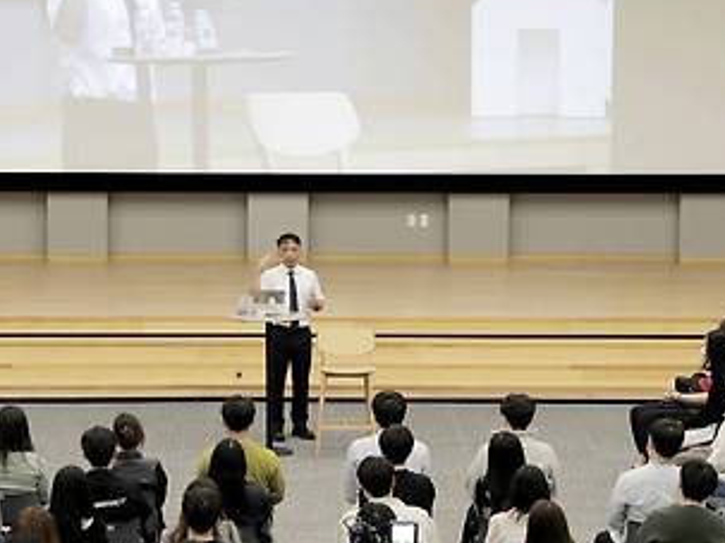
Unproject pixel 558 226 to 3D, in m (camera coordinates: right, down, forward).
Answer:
(1.71, -0.39, 20.16)

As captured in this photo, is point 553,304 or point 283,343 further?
point 553,304

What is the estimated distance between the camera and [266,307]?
13.4 metres

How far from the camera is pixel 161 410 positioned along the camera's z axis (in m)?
15.4

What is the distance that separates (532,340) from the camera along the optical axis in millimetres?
16310

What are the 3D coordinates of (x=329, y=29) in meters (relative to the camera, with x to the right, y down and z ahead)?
(-0.29, -2.06, 19.71)

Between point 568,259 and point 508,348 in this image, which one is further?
point 568,259

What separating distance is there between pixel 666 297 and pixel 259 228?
3.83 meters

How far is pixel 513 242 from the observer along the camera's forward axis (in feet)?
66.2

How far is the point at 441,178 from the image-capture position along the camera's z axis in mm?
19888

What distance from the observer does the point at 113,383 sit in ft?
51.8

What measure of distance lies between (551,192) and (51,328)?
5.50 m

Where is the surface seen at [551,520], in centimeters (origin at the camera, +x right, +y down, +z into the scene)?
(69, 90, 840)

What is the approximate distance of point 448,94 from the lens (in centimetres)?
1983

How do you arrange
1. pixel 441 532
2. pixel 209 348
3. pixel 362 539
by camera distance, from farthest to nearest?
1. pixel 209 348
2. pixel 441 532
3. pixel 362 539

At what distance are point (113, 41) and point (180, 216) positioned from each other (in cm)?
162

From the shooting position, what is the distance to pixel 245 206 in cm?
2000

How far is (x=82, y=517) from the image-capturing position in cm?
902

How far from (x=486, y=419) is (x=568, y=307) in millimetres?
2085

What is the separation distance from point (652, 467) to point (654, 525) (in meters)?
0.89

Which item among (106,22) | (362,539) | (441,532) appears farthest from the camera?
(106,22)

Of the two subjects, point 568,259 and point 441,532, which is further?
point 568,259

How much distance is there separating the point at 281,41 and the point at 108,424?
18.7 ft
